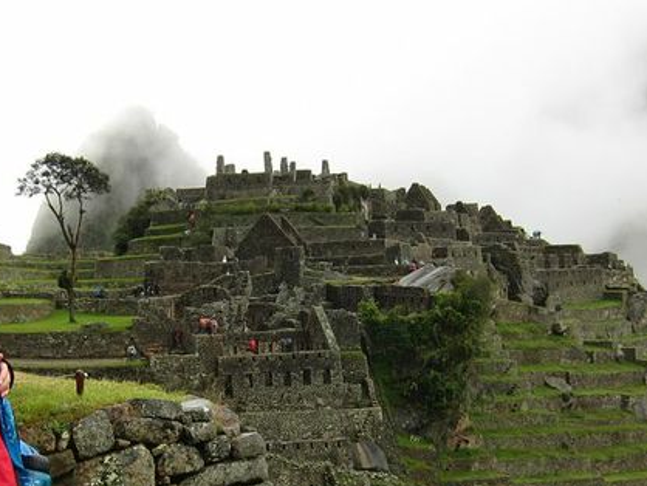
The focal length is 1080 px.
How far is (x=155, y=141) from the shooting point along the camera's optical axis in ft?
256

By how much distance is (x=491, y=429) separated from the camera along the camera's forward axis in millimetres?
33838

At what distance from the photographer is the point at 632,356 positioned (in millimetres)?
41897

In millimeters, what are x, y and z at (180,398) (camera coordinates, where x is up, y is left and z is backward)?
(-896, 823, -6157)

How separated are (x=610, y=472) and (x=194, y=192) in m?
26.2

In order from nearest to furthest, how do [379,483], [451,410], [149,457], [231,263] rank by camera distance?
[149,457] → [379,483] → [451,410] → [231,263]

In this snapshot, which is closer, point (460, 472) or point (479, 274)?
point (460, 472)

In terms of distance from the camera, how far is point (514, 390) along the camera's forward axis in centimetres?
3555

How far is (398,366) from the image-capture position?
32.8 m

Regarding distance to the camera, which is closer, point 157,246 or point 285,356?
point 285,356

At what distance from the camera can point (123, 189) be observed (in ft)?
238

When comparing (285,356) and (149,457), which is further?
(285,356)

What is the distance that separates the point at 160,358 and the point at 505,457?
11.7 metres

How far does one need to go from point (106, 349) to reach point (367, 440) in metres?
7.53

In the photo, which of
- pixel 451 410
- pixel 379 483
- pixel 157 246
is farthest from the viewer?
pixel 157 246

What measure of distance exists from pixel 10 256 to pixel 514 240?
24491 millimetres

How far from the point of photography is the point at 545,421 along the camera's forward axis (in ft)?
115

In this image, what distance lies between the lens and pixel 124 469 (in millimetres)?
5699

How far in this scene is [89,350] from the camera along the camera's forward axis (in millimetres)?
27707

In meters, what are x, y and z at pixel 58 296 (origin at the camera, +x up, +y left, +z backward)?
(-1.73, 8.49, -34.54)

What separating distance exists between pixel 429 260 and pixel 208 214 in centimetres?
1177

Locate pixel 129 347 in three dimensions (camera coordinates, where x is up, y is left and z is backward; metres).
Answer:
(-2.77, 5.12, -28.34)

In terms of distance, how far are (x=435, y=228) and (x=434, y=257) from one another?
5.55 meters
